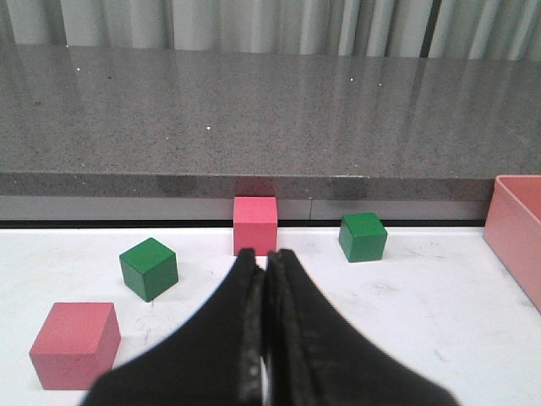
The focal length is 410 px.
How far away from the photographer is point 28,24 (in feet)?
3.520

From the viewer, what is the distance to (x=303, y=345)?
72 millimetres

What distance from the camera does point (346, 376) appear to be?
0.061 meters

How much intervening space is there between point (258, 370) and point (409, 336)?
18.48 inches

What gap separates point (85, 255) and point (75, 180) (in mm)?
104

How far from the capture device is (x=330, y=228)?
64.1cm

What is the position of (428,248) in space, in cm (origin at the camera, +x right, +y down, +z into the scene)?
(23.2, 9.4, 61.2)

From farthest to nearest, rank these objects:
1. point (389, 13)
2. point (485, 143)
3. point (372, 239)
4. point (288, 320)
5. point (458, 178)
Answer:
point (389, 13)
point (485, 143)
point (458, 178)
point (372, 239)
point (288, 320)

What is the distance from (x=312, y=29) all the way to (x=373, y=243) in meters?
0.733

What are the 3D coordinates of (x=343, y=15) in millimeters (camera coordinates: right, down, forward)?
(192, -446, 1106)

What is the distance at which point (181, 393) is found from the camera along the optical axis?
54 mm

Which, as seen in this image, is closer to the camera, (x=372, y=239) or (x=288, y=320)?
(x=288, y=320)

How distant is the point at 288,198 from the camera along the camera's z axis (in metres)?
0.612

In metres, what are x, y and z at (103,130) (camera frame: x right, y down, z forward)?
(-0.275, -0.088, 0.684)

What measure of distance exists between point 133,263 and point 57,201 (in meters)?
0.194

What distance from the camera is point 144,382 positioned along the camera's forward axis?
0.057m

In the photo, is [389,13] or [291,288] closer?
[291,288]

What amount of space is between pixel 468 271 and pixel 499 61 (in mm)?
811

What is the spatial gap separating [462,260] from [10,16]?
1176 mm

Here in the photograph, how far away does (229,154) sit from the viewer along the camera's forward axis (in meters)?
0.635

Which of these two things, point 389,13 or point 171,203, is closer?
point 171,203

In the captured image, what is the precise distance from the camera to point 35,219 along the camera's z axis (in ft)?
2.039

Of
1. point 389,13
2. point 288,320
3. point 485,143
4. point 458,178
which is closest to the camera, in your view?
point 288,320
